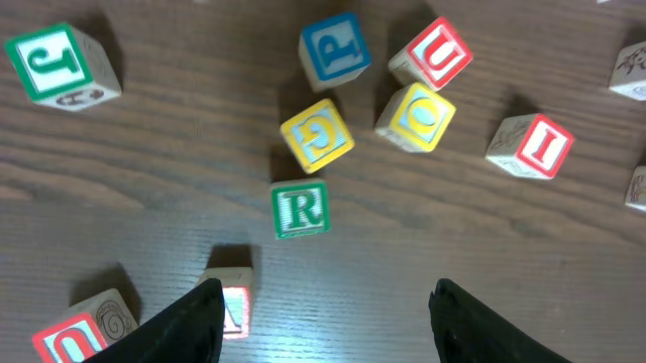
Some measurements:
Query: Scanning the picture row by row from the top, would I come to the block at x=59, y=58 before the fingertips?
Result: Yes.
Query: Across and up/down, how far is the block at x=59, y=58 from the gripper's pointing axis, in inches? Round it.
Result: It's 5 inches left and 2 inches up in the gripper's frame.
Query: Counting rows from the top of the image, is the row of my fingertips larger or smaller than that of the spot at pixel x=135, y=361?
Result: The row number is smaller for the fingertips.
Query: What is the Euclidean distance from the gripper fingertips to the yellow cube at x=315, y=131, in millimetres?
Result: Around 100 millimetres to the yellow cube at x=315, y=131.
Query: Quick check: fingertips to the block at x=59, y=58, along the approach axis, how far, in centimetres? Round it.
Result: It's 9 centimetres.
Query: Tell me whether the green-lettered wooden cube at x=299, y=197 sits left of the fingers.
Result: yes
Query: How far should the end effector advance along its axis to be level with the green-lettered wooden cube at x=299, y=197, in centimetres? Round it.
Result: Close to 8 centimetres.
